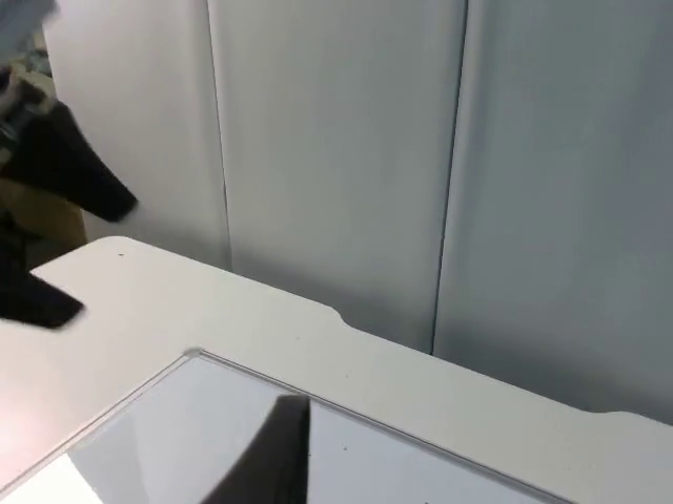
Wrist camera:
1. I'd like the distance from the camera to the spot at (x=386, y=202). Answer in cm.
87.4 centimetres
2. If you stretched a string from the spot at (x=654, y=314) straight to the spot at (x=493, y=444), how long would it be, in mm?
236 millimetres
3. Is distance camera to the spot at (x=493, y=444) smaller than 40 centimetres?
No
